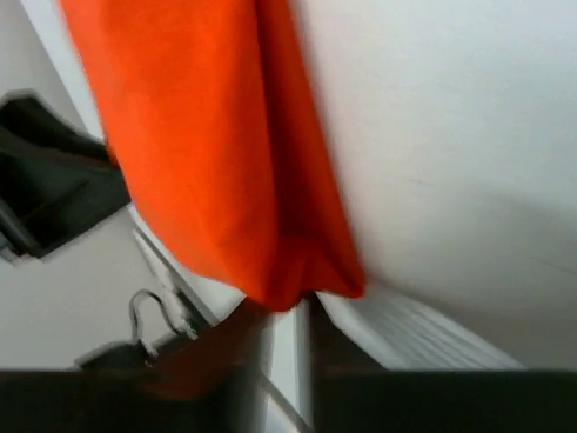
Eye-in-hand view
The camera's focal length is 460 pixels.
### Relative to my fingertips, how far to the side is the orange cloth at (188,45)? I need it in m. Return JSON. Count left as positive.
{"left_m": 0.02}

